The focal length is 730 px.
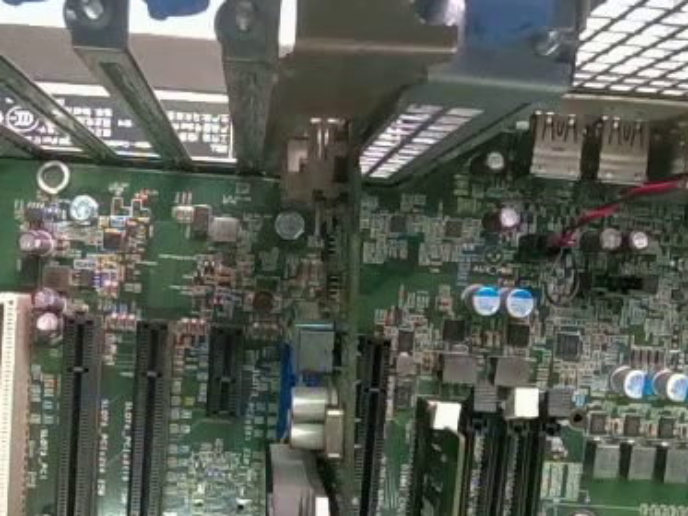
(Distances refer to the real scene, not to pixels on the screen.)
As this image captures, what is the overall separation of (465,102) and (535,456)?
130 mm

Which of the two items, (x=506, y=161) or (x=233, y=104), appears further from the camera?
(x=506, y=161)

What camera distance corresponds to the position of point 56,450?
0.197 metres

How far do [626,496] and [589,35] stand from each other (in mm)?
138

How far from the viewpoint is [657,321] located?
0.721ft

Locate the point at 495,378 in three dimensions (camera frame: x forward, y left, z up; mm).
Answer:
(209, -42, -35)

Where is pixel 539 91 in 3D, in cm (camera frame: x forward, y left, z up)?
(10.6, -2.7, 2.3)

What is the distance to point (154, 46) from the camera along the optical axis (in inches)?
4.05

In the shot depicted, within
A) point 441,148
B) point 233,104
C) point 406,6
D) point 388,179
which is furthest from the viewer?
point 388,179

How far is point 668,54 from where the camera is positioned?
153 millimetres

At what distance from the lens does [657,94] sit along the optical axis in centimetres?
18.2

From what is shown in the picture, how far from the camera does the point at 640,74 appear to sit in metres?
0.166

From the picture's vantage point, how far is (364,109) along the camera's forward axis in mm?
130

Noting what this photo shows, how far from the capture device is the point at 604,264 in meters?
0.218

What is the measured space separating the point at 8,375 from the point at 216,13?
0.130m

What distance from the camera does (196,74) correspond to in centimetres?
11.7

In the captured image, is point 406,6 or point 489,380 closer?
point 406,6

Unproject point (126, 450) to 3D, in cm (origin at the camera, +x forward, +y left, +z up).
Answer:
(19.9, 6.2, -5.5)

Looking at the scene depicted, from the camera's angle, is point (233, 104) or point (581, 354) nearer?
point (233, 104)

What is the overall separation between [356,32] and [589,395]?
15.4 centimetres

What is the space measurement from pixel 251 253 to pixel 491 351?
0.075m

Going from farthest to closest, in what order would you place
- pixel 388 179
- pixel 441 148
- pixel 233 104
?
1. pixel 388 179
2. pixel 441 148
3. pixel 233 104

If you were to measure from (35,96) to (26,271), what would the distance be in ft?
0.269
